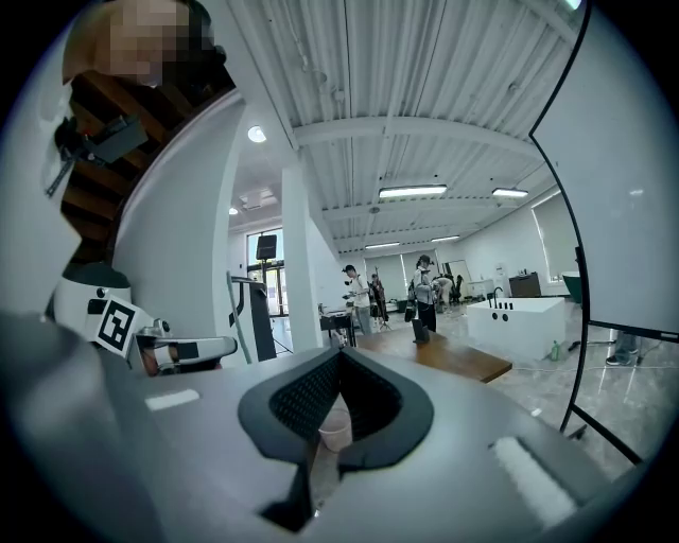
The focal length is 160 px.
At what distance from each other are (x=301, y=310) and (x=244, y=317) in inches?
19.49

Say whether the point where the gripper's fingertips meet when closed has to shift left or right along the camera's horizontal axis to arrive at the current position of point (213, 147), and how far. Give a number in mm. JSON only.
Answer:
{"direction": "left", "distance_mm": 844}

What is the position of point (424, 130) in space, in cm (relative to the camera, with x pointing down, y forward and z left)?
(-148.6, 128.5, -89.5)

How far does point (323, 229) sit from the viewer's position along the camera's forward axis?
3.494m

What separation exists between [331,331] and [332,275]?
220.3 centimetres

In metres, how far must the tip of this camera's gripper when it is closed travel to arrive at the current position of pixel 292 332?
1.455

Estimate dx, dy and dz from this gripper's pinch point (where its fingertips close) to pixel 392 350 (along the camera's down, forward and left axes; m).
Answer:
(0.465, 0.815, -0.324)

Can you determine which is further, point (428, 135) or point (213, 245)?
point (428, 135)

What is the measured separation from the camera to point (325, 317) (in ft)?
6.343

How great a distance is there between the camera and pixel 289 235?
151.7cm

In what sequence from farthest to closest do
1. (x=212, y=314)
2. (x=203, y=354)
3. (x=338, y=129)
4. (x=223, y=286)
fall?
(x=338, y=129) → (x=223, y=286) → (x=212, y=314) → (x=203, y=354)

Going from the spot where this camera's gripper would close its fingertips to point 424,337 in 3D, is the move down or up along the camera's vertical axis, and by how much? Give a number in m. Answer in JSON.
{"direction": "down", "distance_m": 0.409}

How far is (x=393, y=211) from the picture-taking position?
3141mm

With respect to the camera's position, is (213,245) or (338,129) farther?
(338,129)

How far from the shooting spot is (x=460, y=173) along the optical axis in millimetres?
2174

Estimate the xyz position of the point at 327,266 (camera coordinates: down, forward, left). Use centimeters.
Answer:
(-6.3, 491.2, 44.7)

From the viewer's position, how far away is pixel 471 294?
3965 millimetres

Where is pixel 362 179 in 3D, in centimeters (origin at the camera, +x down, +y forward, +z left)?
(-148.7, 245.4, -34.3)

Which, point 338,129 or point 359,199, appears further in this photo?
point 359,199

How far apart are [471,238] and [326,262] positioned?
461.8 cm

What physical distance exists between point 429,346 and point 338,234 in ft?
12.513

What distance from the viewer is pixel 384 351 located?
915 millimetres

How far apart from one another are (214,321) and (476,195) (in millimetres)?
4708

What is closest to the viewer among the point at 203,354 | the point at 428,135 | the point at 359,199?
the point at 203,354

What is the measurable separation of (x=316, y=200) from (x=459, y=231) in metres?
4.021

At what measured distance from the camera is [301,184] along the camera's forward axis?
5.226 feet

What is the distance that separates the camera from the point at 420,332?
3.186 feet
